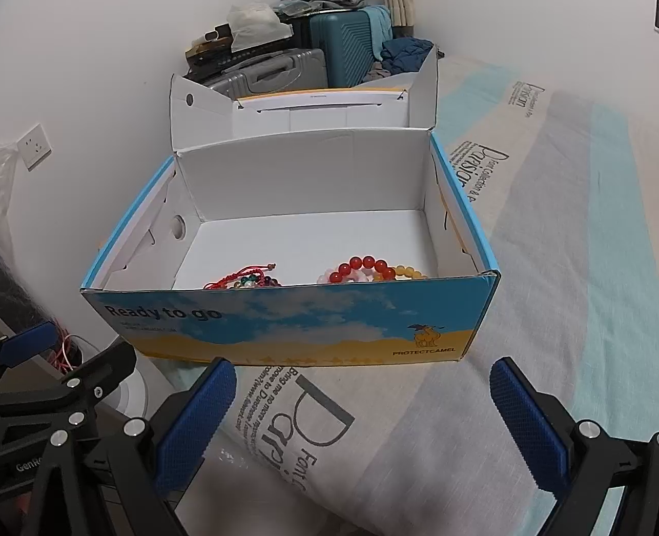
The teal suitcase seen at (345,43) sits 86.7 cm from the camera.
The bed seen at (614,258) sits 32.0 cm from the camera.
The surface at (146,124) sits 77.4 cm from the camera.
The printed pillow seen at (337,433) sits 24.4 cm from the camera.
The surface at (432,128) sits 33.6 cm from the camera.
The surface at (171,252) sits 37.7 cm from the camera.
